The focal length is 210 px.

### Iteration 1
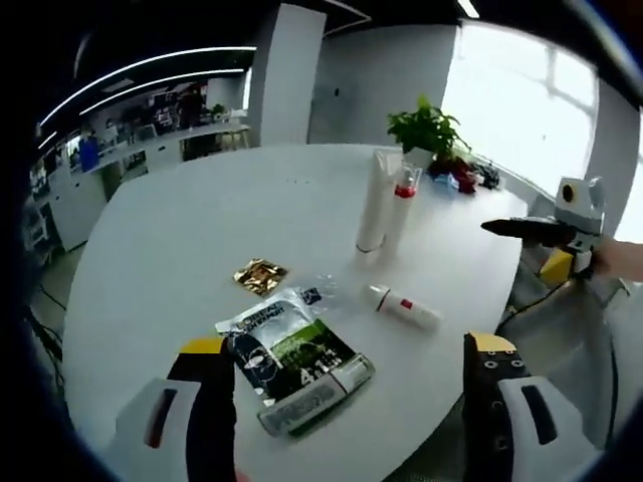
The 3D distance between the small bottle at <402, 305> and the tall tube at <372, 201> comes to 0.143 metres.
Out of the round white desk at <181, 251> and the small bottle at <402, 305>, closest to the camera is the small bottle.

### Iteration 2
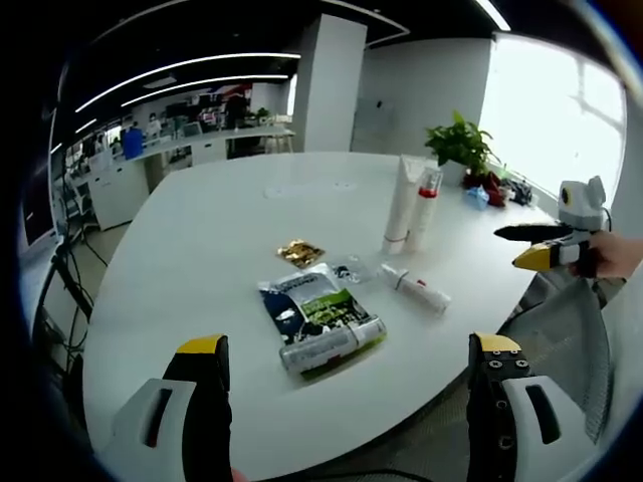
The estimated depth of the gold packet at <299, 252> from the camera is 0.377 metres.
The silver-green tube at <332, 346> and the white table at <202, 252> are 0.304 metres apart.

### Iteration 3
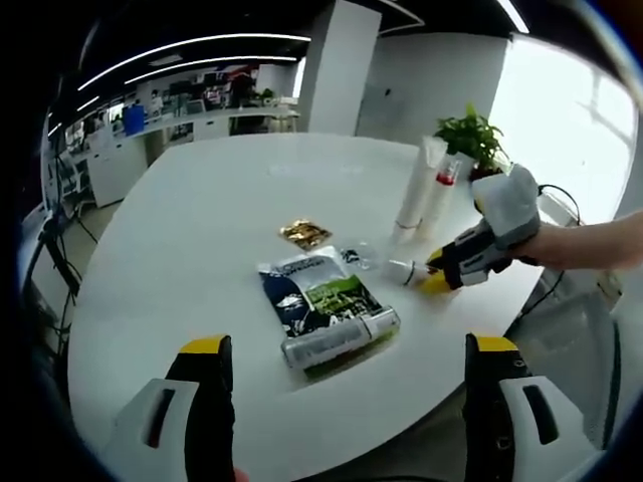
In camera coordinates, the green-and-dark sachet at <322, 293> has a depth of 0.253 metres.

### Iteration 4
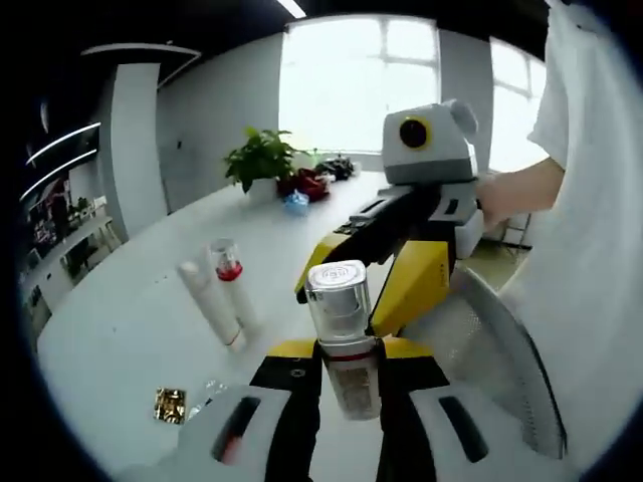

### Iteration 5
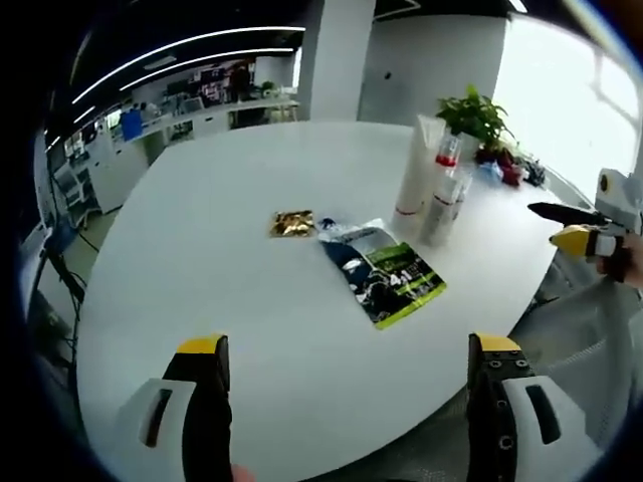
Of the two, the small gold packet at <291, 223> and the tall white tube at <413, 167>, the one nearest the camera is the tall white tube.
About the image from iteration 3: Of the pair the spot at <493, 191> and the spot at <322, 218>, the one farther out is the spot at <322, 218>.
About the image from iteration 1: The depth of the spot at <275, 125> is 2.331 metres.
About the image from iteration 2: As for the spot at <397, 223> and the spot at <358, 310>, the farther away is the spot at <397, 223>.
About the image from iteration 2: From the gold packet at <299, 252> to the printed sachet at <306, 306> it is 0.126 metres.
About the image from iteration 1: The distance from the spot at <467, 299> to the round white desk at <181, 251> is 0.518 metres.
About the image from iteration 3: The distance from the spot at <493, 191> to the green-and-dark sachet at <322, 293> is 0.228 metres.
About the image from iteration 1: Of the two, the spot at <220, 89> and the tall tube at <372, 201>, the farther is the spot at <220, 89>.
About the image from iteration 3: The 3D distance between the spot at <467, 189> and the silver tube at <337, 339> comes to 0.890 metres.
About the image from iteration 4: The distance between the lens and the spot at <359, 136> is 1.957 metres.
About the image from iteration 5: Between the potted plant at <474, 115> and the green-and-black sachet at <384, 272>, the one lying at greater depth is the potted plant.
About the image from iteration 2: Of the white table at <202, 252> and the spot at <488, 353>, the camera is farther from the white table at <202, 252>.
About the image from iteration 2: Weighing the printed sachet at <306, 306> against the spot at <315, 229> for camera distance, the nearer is the printed sachet at <306, 306>.
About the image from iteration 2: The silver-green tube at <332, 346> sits 0.205 metres from the camera.
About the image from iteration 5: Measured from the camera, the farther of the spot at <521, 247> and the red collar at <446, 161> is the spot at <521, 247>.
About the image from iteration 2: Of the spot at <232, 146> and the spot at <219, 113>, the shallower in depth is the spot at <232, 146>.
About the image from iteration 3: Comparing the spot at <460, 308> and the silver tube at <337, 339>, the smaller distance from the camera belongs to the silver tube at <337, 339>.
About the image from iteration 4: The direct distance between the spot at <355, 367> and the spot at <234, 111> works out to 2.773 metres.
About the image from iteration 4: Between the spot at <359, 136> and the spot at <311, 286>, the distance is 2.206 metres.
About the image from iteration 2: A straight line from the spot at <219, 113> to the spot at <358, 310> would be 5.079 metres long.
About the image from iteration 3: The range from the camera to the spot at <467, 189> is 0.792 metres.
